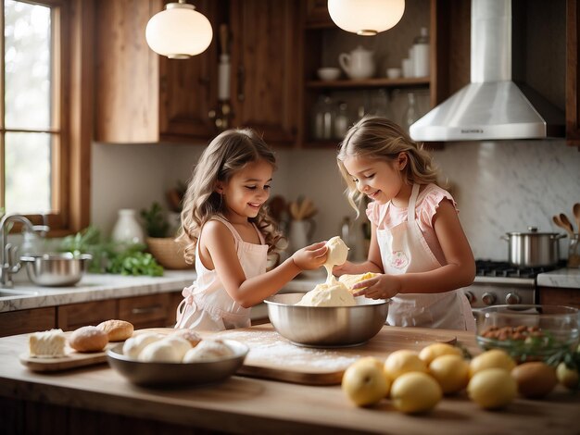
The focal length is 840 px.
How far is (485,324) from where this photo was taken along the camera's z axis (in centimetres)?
188

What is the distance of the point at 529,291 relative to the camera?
3789 millimetres

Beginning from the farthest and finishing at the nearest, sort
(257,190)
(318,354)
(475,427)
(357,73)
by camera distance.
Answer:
(357,73) > (257,190) > (318,354) > (475,427)

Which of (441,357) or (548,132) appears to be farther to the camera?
(548,132)

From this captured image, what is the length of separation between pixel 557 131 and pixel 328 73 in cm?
137

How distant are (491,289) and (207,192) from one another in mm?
1717

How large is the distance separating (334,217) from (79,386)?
3360 millimetres

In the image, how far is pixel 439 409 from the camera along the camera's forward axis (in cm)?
156

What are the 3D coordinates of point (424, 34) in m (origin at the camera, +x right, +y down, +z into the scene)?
(0.72, -0.98, 4.51)

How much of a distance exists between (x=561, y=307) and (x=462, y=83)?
267 cm

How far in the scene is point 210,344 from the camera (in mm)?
1770

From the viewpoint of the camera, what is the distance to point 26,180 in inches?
161

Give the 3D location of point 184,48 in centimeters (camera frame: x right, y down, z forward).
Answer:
(-31, -50, 252)

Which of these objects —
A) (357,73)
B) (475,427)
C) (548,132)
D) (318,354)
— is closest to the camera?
(475,427)

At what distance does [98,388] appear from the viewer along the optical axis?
1.72 meters

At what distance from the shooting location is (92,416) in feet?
5.78

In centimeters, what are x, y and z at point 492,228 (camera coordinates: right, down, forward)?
(108, 6, 452)

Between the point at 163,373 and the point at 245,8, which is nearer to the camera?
the point at 163,373

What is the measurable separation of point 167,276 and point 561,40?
231 centimetres

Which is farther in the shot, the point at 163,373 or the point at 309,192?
the point at 309,192

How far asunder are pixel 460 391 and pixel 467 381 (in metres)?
0.04

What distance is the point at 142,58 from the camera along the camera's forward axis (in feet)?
13.5

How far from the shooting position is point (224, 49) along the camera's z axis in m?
4.39
